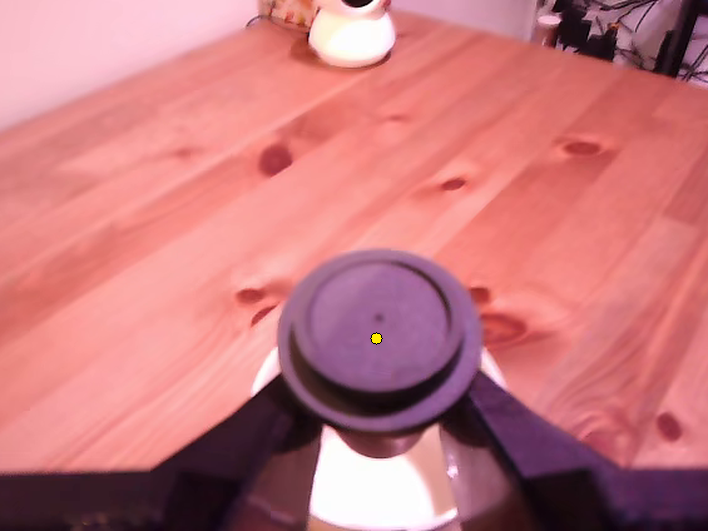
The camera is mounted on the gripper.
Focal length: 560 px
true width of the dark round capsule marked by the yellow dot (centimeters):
4
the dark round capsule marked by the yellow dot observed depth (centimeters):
9
